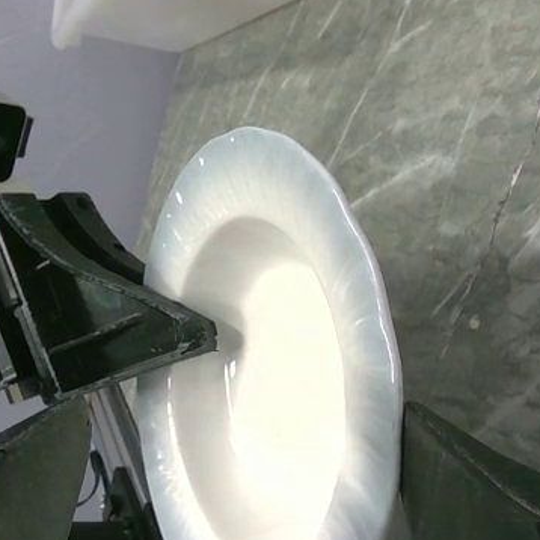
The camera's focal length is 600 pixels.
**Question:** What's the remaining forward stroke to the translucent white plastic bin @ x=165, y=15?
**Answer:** about 400 mm

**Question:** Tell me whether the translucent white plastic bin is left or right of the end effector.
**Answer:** left

